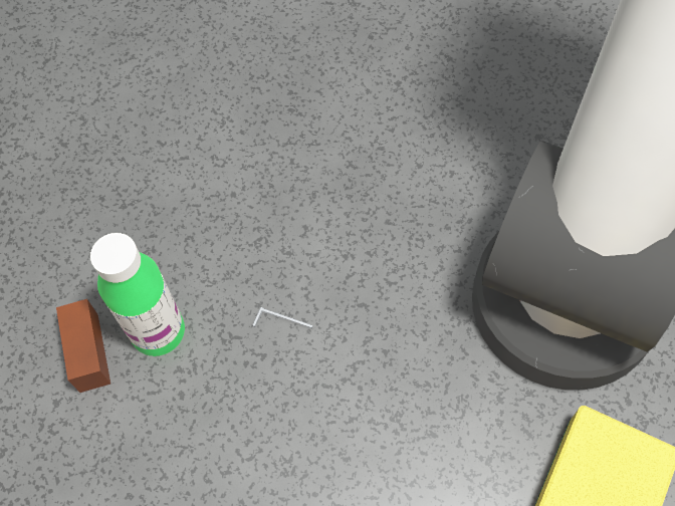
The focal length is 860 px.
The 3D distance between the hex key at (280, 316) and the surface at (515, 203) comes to twenty-two centimetres.
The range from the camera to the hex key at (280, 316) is sixty-seven centimetres.
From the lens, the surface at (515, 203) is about fifty-five centimetres away.
